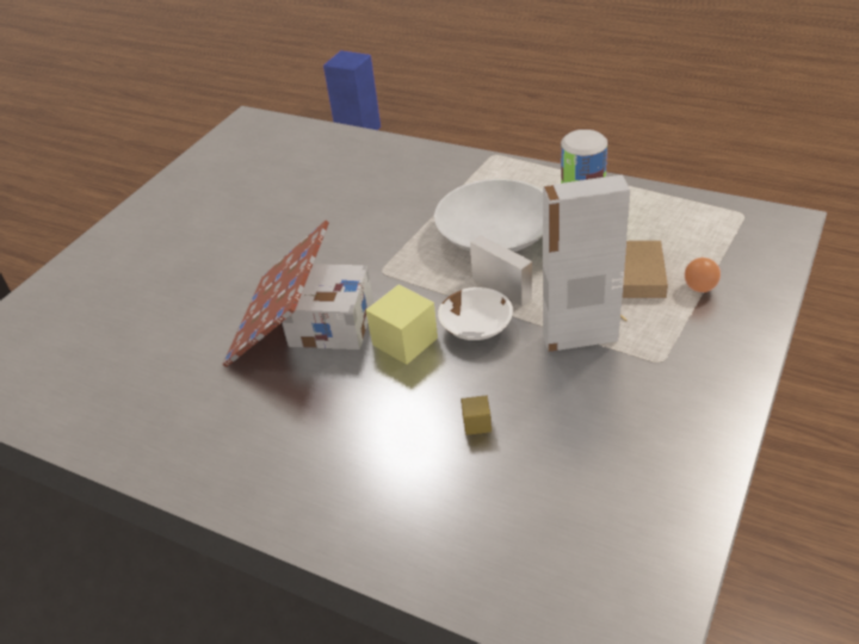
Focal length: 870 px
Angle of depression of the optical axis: 42°
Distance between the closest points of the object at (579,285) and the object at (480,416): 10.7cm
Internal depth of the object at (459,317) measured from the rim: 1.7cm
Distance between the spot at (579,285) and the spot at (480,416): 17.0cm
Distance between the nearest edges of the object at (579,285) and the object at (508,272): 5.3cm
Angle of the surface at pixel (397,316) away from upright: 90°
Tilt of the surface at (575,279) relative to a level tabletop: 90°
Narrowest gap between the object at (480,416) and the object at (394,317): 9.8cm
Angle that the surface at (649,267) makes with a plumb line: 90°
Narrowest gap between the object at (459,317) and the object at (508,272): 1.6cm
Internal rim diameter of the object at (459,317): 7.7cm
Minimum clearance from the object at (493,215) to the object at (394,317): 11.4cm
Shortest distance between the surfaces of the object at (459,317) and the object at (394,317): 0.5cm
